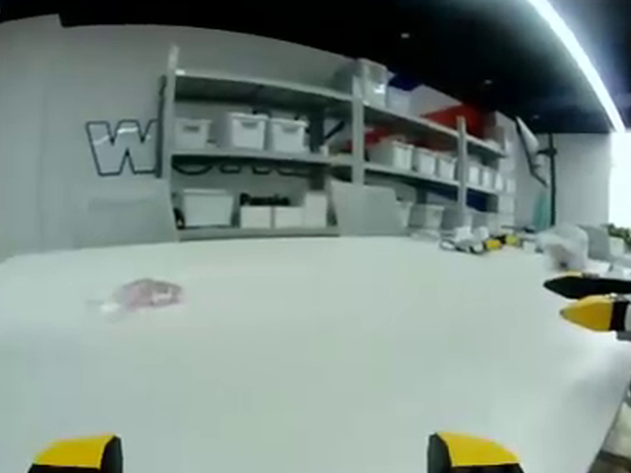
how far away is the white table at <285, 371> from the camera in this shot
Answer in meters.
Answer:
approx. 0.246 m
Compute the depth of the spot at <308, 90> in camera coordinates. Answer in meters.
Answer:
approx. 2.564 m
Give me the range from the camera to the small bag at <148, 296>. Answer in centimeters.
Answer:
approx. 40.5 cm
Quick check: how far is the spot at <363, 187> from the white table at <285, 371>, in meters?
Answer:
approx. 1.518 m
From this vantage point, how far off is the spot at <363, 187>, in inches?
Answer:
approx. 67.0 in
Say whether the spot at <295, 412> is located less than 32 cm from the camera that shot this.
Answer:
yes
